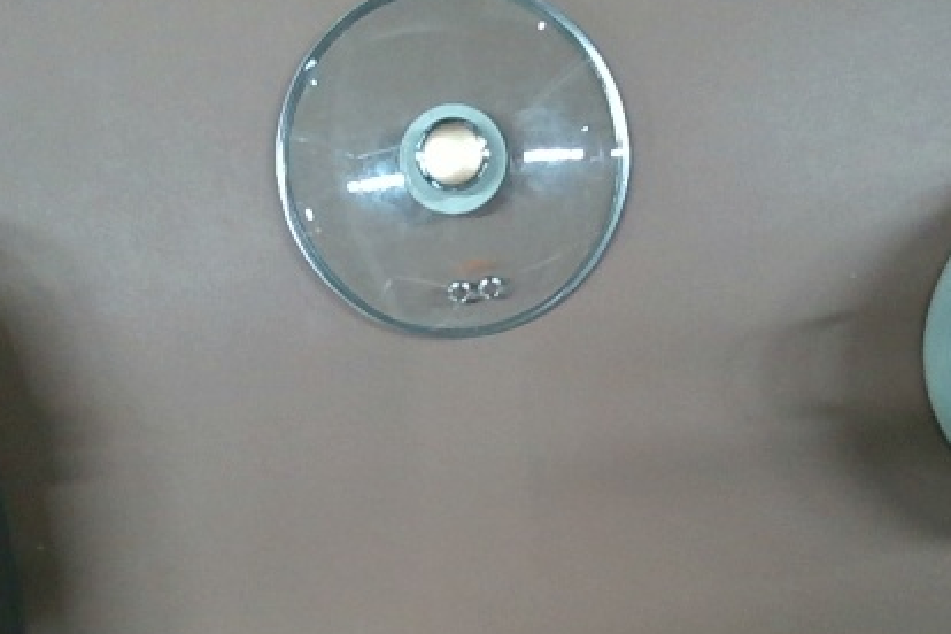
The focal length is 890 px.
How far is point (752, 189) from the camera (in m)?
0.616
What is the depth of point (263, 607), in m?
0.669
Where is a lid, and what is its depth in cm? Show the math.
Pixel: (453, 143)
Edge pixels: (282, 200), (623, 115)
Size in the image = sqrt((623 - 282)^2 + (200 - 115)^2) = 351 px
Physical size ≈ 24.2 cm
Depth = focal length * physical size / size in the image = 890 * 24.2 / 351 = 61.4 cm
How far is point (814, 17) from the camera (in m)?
0.596
